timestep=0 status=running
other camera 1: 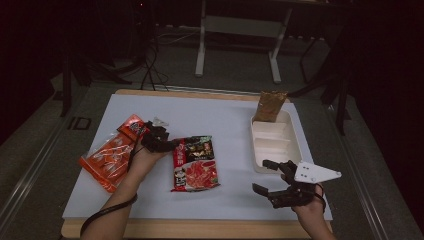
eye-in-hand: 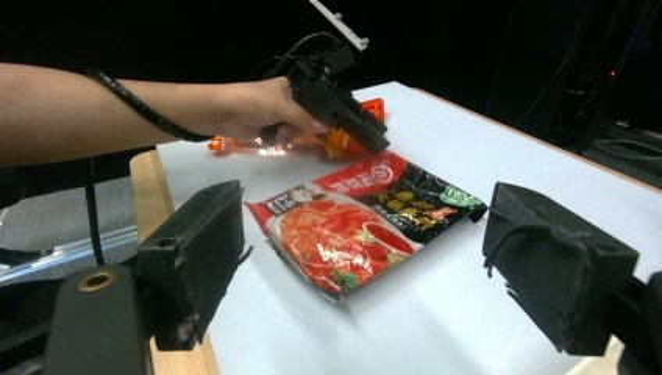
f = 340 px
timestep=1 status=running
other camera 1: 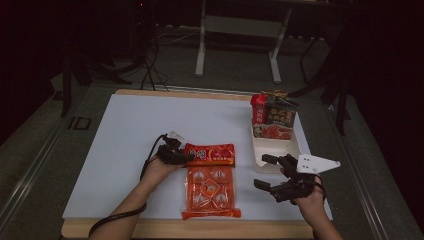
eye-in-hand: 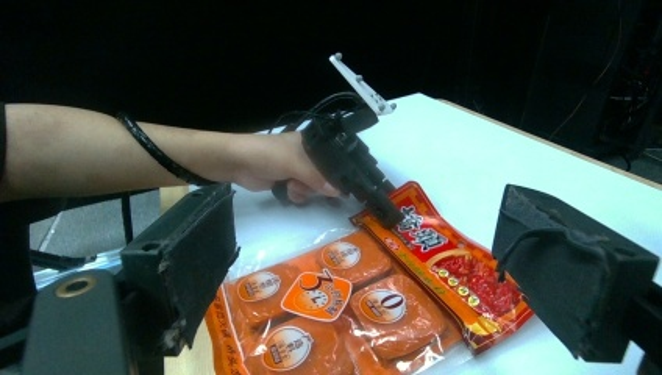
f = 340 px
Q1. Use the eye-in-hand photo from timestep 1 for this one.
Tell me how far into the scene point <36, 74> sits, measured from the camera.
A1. Close to 1009 millimeters.

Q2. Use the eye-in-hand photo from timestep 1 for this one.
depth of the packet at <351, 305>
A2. Depth: 290 millimeters.

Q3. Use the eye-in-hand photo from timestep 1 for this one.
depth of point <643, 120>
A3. Roughly 1421 millimeters from the viewpoint.

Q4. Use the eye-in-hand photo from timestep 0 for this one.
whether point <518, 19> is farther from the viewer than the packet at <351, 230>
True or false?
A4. true

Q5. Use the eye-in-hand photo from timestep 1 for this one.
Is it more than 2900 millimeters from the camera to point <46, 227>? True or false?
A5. false

